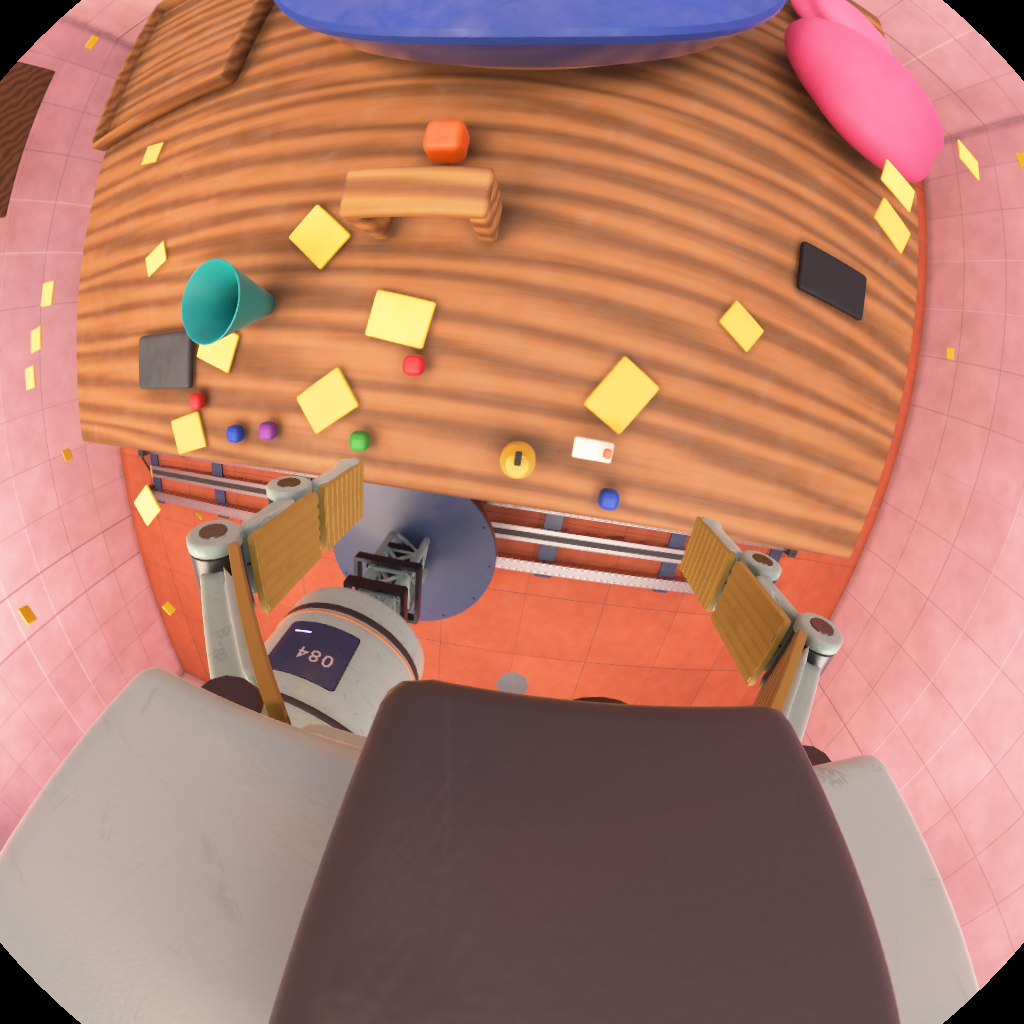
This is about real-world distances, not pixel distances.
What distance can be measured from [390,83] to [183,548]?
6.561 ft

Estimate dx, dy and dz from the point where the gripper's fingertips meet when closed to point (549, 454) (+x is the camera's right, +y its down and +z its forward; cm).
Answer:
(4.2, -7.9, 32.9)

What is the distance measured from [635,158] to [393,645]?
818mm

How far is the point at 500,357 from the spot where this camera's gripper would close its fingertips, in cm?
34.6

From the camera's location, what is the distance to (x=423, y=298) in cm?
46.2

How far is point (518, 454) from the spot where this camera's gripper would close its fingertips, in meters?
0.268

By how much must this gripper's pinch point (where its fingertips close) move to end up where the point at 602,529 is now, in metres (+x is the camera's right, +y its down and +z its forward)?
(0.296, 0.057, 1.128)

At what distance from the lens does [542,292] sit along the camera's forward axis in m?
0.453

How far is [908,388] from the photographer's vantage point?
102.2 cm

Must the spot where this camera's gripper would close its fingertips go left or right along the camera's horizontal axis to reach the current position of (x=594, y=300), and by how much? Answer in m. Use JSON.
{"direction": "right", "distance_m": 0.095}

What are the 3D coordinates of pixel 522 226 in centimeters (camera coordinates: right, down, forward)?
(1.3, -35.9, 41.9)

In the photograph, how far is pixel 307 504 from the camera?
0.146 metres

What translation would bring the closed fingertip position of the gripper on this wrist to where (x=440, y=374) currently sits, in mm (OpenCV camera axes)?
(-102, -181, 295)

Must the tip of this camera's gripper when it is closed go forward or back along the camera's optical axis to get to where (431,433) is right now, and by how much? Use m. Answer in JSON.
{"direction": "forward", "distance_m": 0.326}

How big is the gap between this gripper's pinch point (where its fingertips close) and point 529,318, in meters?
0.359

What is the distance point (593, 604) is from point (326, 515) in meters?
1.384

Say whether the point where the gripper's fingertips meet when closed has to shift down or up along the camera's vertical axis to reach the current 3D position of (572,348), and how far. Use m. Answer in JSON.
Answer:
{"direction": "up", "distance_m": 0.209}

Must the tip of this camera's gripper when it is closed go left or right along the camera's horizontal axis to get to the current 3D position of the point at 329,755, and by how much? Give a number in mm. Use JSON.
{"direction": "left", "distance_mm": 28}

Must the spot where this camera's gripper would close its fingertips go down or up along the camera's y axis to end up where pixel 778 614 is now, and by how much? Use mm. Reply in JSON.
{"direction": "down", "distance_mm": 34}

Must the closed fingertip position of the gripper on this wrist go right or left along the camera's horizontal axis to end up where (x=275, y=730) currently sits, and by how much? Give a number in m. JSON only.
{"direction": "left", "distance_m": 0.036}
